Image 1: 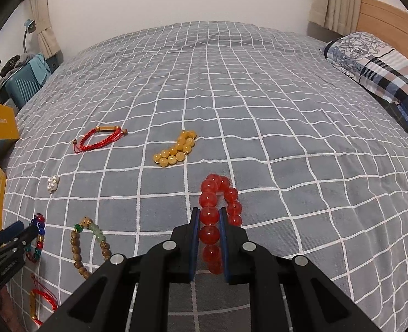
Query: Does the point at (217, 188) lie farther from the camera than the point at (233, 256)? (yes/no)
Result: Yes
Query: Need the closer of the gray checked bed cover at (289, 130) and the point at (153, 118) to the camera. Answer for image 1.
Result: The gray checked bed cover at (289, 130)
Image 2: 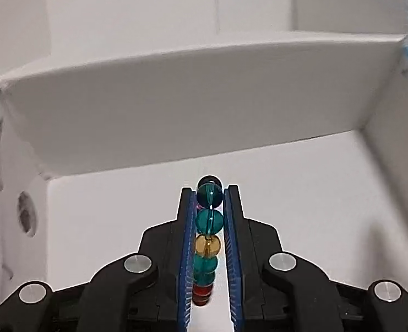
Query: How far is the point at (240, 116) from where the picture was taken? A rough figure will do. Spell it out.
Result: Twenty-eight centimetres
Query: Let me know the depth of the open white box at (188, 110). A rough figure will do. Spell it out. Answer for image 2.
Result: Twenty-six centimetres
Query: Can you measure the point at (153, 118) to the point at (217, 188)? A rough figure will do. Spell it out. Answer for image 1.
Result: Sixteen centimetres
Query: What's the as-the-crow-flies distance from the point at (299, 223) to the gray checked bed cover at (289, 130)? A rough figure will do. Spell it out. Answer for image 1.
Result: Thirteen centimetres
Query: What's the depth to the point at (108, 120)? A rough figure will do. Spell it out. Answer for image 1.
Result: Twenty-five centimetres
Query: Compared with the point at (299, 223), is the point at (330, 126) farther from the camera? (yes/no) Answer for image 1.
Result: Yes
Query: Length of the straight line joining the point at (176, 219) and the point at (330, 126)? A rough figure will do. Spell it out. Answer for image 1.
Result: Twenty-six centimetres
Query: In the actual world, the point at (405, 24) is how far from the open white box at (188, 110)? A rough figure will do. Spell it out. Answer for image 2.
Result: Twenty-one centimetres
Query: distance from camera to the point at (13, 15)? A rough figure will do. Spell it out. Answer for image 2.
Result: Twenty-four centimetres
